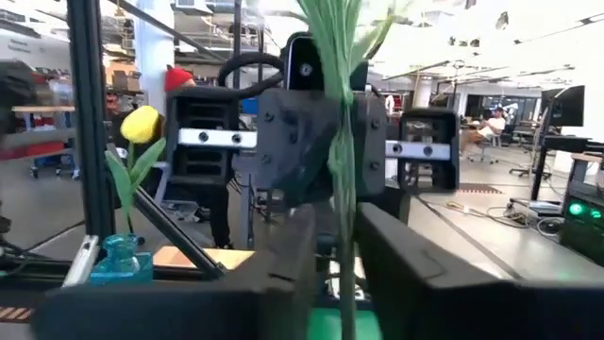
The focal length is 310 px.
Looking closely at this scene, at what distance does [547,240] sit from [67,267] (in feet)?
11.836

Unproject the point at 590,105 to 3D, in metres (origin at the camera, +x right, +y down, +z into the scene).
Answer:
(2.700, -0.577, 2.822)

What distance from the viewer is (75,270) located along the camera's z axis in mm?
474

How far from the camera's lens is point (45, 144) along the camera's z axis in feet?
12.343

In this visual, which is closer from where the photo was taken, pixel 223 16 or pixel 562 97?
pixel 562 97

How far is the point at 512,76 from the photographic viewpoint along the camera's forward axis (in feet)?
14.389

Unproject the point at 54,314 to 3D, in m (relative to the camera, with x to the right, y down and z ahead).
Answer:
(-0.028, 0.017, 0.035)

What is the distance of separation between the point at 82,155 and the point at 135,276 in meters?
0.211

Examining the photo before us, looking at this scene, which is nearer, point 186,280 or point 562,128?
point 186,280

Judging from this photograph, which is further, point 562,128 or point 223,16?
point 223,16

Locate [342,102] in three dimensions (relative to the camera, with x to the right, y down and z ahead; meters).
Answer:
(0.016, -0.025, 0.120)

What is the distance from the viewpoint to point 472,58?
4.378 metres

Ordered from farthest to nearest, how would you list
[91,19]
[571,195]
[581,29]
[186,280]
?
[581,29] → [571,195] → [186,280] → [91,19]

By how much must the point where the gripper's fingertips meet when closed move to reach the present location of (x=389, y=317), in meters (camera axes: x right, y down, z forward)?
(0.012, 0.020, -0.032)

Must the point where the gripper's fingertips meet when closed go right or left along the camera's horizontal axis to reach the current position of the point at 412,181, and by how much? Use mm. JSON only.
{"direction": "right", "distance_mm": 65}

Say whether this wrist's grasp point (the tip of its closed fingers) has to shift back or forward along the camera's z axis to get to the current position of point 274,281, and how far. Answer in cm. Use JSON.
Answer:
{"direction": "back", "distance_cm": 5.2}

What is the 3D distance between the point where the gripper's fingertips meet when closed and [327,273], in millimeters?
446

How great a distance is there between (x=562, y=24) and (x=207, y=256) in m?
5.441

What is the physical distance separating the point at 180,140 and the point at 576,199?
11.754ft

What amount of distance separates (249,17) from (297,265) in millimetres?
4193

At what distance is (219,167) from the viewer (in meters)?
0.186

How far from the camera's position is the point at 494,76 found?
441.5 centimetres

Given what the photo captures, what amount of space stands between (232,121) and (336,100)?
0.092 m

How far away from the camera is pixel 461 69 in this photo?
4428 millimetres

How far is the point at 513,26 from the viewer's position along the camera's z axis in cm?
416.2

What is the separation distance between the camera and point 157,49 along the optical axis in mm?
4597

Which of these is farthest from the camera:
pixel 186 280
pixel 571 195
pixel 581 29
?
pixel 581 29
